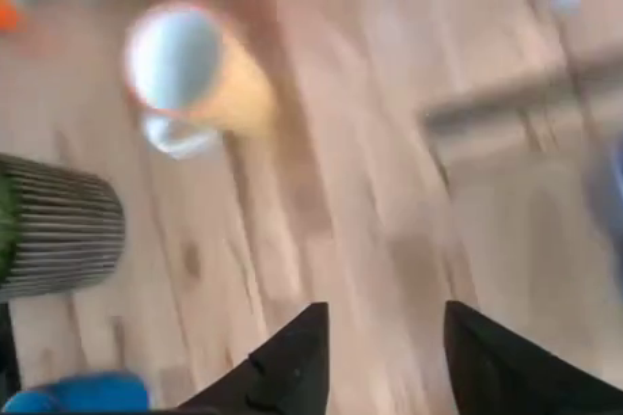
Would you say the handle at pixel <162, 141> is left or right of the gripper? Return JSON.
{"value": "left"}

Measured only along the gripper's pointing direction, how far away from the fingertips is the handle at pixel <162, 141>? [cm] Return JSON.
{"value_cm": 28.3}

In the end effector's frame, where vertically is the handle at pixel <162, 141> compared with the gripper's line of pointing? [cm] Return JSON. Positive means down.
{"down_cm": -0.8}

